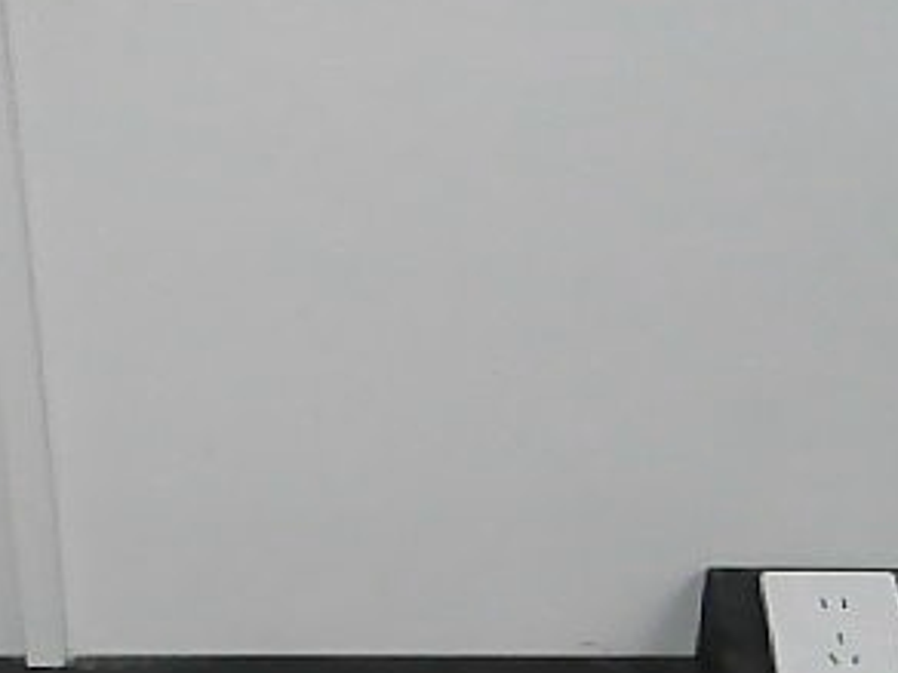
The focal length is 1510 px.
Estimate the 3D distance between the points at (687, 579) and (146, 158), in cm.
43.5
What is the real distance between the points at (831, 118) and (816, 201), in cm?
4.8
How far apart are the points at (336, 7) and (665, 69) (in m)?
0.189
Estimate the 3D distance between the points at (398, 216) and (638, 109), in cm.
15.1
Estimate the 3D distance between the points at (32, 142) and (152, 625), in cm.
32.4
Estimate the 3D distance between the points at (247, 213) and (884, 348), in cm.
39.8
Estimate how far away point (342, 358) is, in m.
0.934
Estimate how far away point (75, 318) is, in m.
0.919
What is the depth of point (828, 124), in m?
0.876
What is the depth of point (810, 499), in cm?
97.1
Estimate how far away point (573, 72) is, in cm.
85.8
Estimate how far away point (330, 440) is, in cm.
95.7
